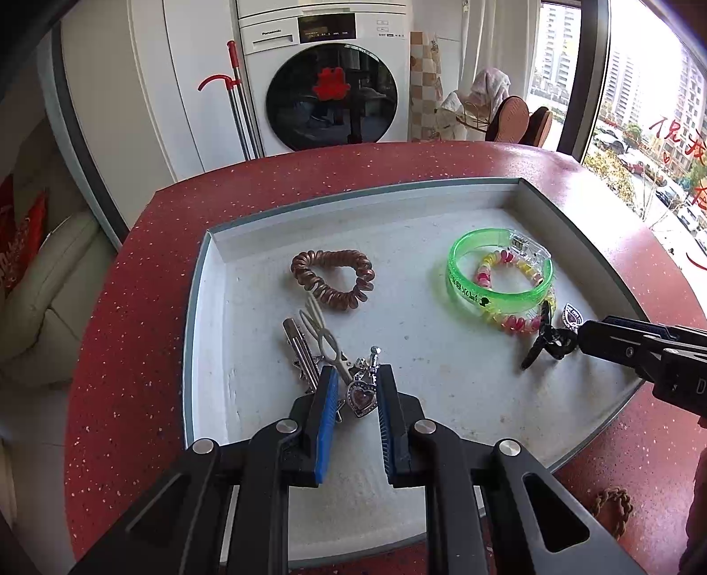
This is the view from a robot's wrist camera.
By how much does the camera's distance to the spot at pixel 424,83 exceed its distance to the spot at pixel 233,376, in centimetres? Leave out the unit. 75.7
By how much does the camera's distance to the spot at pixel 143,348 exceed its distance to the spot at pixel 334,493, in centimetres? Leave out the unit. 6.1
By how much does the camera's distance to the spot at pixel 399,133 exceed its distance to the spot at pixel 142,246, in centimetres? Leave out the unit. 79.6
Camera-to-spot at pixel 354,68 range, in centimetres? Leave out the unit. 77.0
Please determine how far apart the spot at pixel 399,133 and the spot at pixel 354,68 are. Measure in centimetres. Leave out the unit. 36.3
